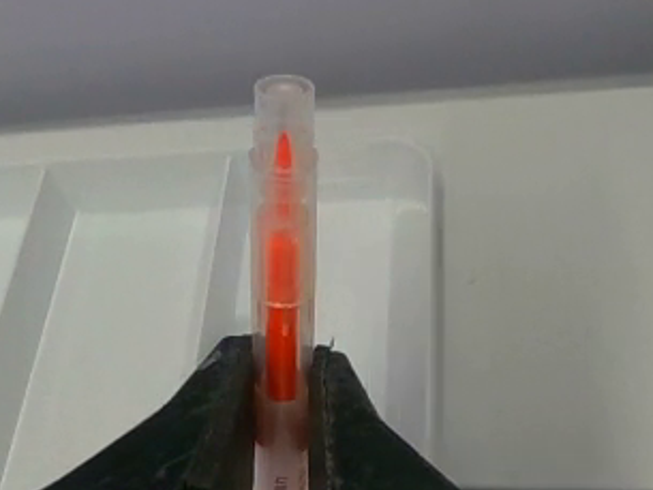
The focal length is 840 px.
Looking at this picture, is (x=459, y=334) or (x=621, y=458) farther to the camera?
(x=459, y=334)

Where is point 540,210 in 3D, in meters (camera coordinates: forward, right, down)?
(0.332, 0.084, -0.013)

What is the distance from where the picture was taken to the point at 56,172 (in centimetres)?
35.8

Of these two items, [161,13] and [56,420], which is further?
[161,13]

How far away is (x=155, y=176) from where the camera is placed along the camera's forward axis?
1.156ft

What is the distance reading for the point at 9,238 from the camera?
36.8 cm

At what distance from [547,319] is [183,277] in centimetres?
14.3

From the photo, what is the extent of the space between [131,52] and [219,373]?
0.322 m

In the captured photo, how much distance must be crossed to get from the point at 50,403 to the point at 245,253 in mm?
95

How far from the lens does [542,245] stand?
32.3 cm

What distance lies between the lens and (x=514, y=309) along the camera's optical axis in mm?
309

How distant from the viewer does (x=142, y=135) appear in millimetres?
377

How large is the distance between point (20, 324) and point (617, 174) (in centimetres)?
24.4

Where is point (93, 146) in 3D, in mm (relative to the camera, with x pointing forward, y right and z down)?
(380, -105, -44)

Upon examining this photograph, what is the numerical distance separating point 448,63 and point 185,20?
12.7 cm

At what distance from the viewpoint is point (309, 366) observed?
132 mm

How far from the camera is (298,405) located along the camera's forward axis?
0.433 feet

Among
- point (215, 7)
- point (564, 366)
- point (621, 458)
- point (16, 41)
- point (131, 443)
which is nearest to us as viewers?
point (131, 443)

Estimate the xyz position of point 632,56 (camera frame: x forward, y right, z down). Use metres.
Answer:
(0.398, 0.143, -0.088)

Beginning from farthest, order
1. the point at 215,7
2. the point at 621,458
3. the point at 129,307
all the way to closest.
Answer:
the point at 215,7 > the point at 129,307 > the point at 621,458

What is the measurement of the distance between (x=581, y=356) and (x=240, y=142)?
165 mm

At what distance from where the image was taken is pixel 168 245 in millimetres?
351

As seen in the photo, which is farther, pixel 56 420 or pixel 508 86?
pixel 508 86
